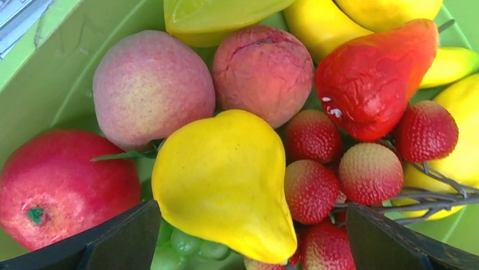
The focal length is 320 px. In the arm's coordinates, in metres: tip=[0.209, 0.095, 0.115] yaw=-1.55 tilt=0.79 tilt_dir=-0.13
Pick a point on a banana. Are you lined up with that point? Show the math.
Banana: at (322, 27)
Going straight down, the gripper lands at: (249, 208)
Error right in the picture ≈ 0.056 m
Error up in the picture ≈ 0.107 m
Picture right, in the arm's axes = (cos(yaw), sin(yaw)) = (cos(-1.55), sin(-1.55)) = (0.021, -1.000)
Picture up, in the arm's axes = (-sin(yaw), cos(yaw)) = (1.000, 0.021)
Move = error right * picture right + error up * picture up = 0.056 * (0.021, -1.000) + 0.107 * (1.000, 0.021) = (0.108, -0.054) m
Goal = tip + move = (0.209, 0.095) + (0.108, -0.054) = (0.317, 0.041) m
Distance to move = sqrt(0.108^2 + (-0.054)^2) = 0.121 m
Lined up (within 0.02 m)? 0.121 >= 0.02, so no
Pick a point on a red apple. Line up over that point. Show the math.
Red apple: at (63, 192)
Going straight down, the gripper lands at: (249, 208)
Error right in the picture ≈ -0.094 m
Error up in the picture ≈ 0.006 m
Picture right, in the arm's axes = (cos(yaw), sin(yaw)) = (cos(-1.55), sin(-1.55)) = (0.021, -1.000)
Picture up, in the arm's axes = (-sin(yaw), cos(yaw)) = (1.000, 0.021)
Move = error right * picture right + error up * picture up = -0.094 * (0.021, -1.000) + 0.006 * (1.000, 0.021) = (0.004, 0.094) m
Goal = tip + move = (0.209, 0.095) + (0.004, 0.094) = (0.213, 0.189) m
Distance to move = sqrt(0.004^2 + 0.094^2) = 0.094 m
Lined up already (within 0.02 m)? 0.094 >= 0.02, so no
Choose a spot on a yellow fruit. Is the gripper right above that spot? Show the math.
Yellow fruit: at (219, 167)
Going straight down, the gripper lands at: (249, 208)
Error right in the picture ≈ -0.014 m
Error up in the picture ≈ 0.020 m
Picture right, in the arm's axes = (cos(yaw), sin(yaw)) = (cos(-1.55), sin(-1.55)) = (0.021, -1.000)
Picture up, in the arm's axes = (-sin(yaw), cos(yaw)) = (1.000, 0.021)
Move = error right * picture right + error up * picture up = -0.014 * (0.021, -1.000) + 0.020 * (1.000, 0.021) = (0.020, 0.014) m
Goal = tip + move = (0.209, 0.095) + (0.020, 0.014) = (0.229, 0.109) m
Distance to move = sqrt(0.020^2 + 0.014^2) = 0.024 m
Lined up (within 0.02 m)? 0.024 >= 0.02, so no
